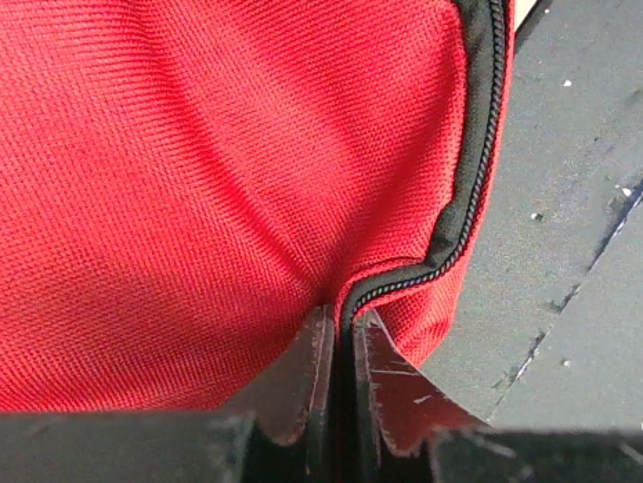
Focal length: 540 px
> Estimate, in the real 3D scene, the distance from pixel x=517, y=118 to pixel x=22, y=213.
approximately 0.136m
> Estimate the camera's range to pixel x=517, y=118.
approximately 0.164m
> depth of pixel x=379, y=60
approximately 0.123m
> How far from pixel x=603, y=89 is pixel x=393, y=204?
approximately 0.090m
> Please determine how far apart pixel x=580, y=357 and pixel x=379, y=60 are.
approximately 0.118m
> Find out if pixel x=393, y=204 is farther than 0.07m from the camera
yes
